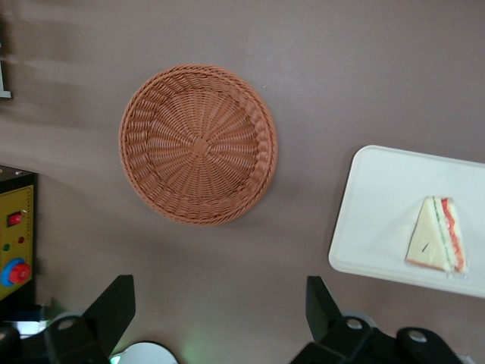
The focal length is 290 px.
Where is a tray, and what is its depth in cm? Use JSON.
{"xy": [389, 182], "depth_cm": 56.8}
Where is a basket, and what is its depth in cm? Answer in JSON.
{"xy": [199, 145], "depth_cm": 57.2}
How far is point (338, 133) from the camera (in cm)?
55.7
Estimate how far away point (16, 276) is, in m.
0.609
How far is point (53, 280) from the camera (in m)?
0.688
